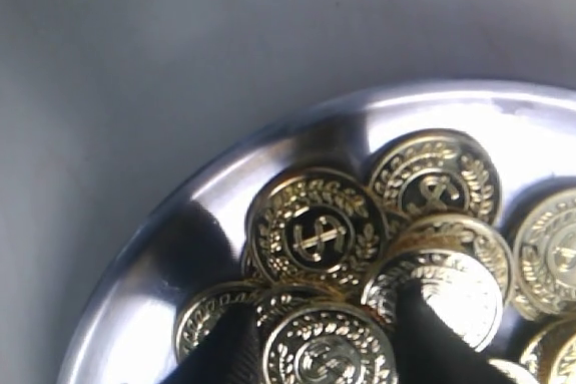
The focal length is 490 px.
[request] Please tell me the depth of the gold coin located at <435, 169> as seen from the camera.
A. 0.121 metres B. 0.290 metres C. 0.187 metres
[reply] A. 0.121 metres
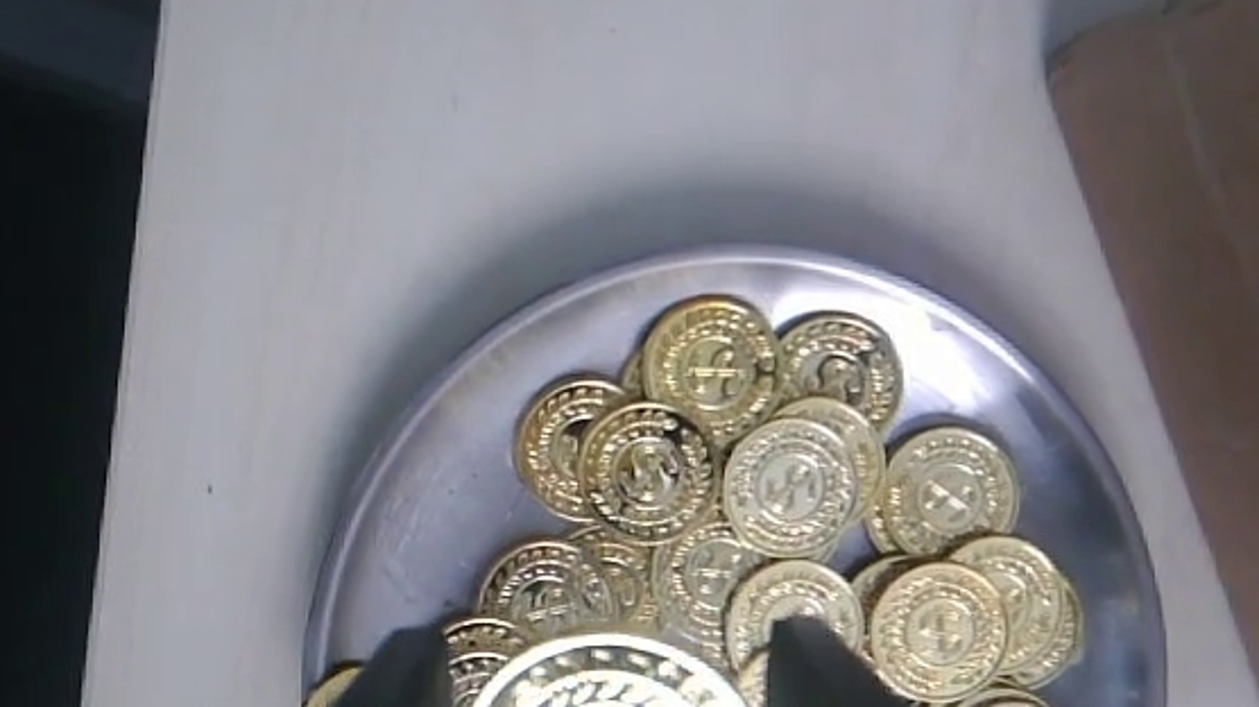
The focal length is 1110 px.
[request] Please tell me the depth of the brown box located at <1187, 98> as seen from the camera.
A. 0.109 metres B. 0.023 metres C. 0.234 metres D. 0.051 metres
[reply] C. 0.234 metres
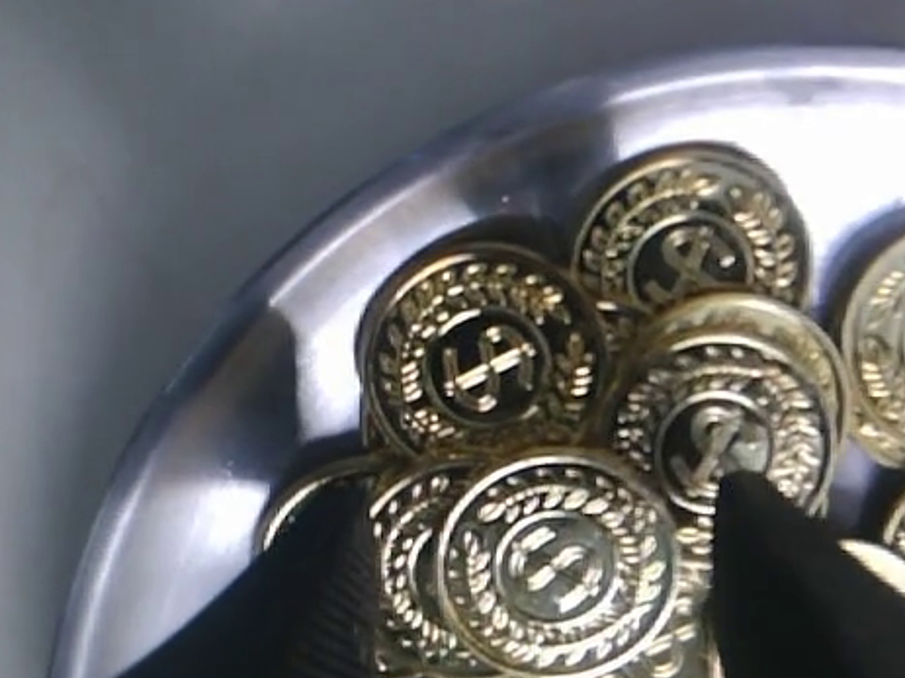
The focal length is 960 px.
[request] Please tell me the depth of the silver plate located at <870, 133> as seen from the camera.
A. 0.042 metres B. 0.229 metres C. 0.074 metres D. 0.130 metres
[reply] D. 0.130 metres
